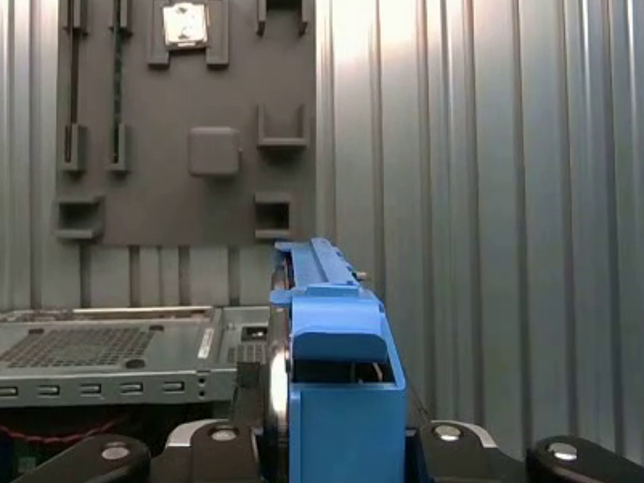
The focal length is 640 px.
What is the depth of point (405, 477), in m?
0.111
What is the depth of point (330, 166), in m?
0.524
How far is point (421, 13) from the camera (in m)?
0.535
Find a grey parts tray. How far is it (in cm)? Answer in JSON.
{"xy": [187, 89], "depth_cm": 51.0}
